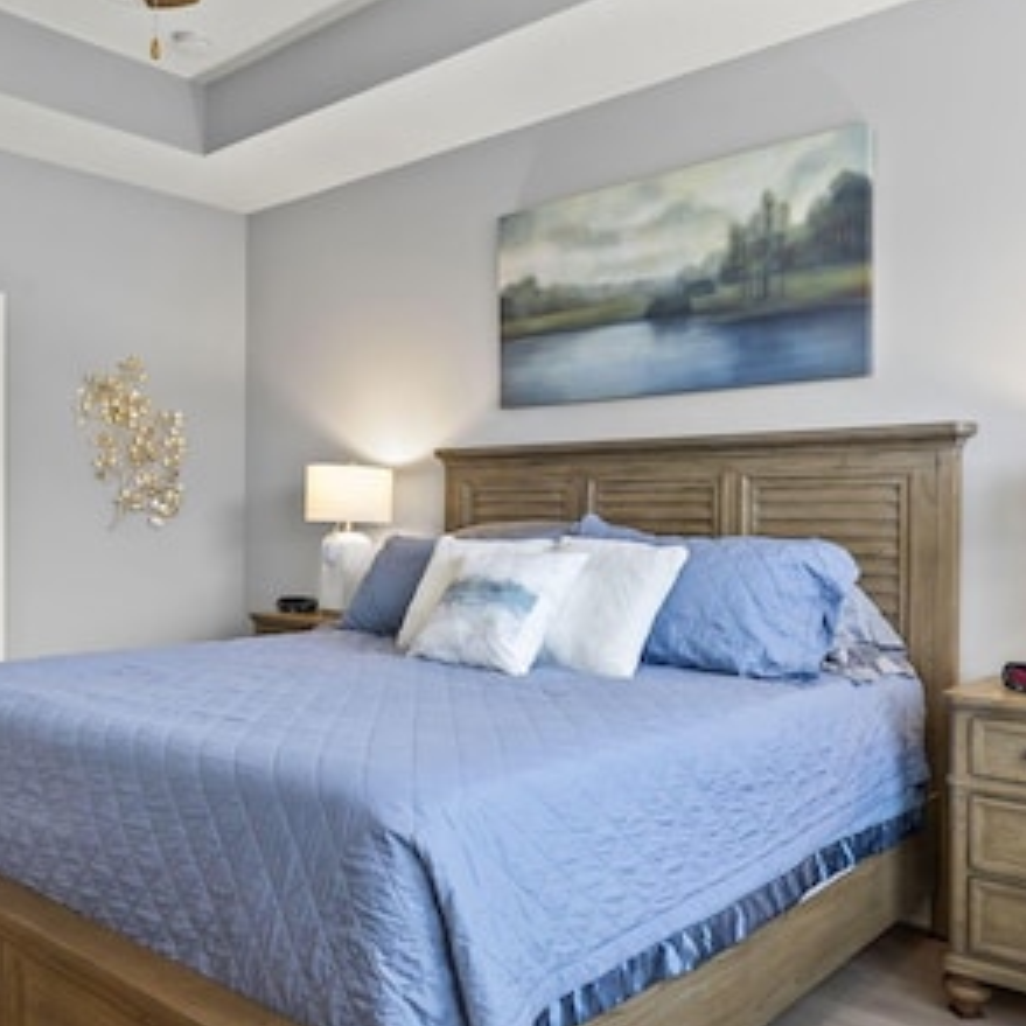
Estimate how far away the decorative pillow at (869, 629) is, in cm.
292.4
